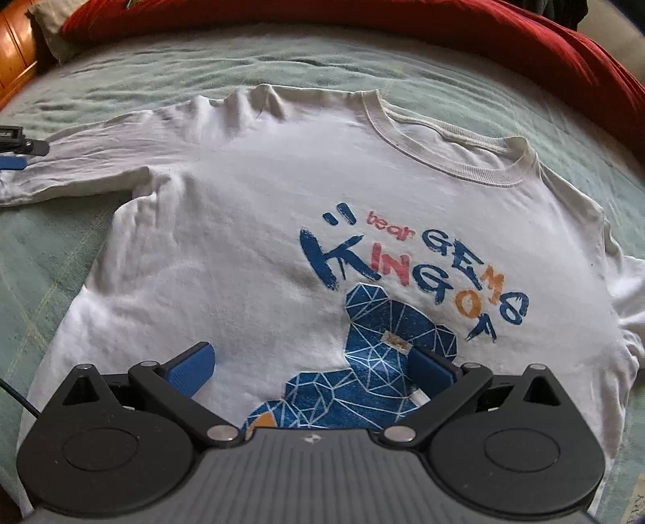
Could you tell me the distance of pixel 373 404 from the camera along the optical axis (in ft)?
0.440

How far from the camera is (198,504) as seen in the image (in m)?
0.036

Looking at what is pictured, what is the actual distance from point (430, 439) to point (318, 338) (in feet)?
0.316

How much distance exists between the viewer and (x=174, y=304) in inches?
6.27

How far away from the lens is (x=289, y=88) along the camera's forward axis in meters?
0.252

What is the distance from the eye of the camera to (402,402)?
0.439 feet

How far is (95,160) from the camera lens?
235 millimetres

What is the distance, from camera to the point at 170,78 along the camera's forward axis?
312 millimetres

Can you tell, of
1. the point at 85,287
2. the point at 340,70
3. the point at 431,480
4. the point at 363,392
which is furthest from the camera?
the point at 340,70

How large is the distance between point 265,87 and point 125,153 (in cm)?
15.2

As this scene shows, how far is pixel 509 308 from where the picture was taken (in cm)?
15.3

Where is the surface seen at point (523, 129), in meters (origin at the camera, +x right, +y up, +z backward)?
(0.246, 0.171, -0.253)

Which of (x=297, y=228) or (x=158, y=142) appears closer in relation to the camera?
(x=297, y=228)

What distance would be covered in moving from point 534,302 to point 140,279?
0.251 m

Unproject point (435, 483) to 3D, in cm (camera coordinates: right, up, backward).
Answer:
(2.2, -3.7, -4.1)

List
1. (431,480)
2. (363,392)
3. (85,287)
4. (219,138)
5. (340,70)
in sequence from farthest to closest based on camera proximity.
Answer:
(340,70) > (219,138) > (85,287) > (363,392) > (431,480)

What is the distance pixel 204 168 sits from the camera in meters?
0.203

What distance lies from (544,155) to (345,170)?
240 mm

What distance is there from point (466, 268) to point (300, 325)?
10.5 cm

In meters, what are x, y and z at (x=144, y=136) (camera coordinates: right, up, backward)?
(-0.169, 0.141, -0.245)

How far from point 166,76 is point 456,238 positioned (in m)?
0.420

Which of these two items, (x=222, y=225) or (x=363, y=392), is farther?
(x=222, y=225)

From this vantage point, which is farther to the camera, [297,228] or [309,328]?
[297,228]
